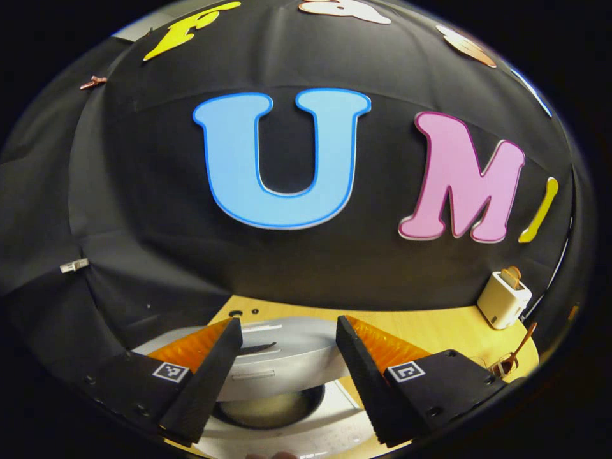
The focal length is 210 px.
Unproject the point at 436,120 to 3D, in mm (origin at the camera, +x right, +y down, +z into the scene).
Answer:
(266, -246, 290)

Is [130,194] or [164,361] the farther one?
[130,194]

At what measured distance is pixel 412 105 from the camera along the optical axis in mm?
287

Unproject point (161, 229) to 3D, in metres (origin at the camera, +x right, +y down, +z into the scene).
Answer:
(-0.397, -0.002, 0.463)

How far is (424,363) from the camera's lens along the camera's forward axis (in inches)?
2.52

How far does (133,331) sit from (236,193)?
2.346 feet

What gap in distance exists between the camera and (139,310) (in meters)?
0.490

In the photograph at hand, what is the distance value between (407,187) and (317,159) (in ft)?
0.621

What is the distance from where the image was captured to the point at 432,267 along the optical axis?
0.459 metres

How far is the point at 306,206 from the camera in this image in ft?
1.308

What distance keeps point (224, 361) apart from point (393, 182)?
1.329ft

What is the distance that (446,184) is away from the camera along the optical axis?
349mm

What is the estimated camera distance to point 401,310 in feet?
1.847

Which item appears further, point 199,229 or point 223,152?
point 199,229

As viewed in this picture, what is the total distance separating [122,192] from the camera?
408 millimetres

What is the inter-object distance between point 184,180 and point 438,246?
625 mm

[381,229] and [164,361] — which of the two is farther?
[381,229]
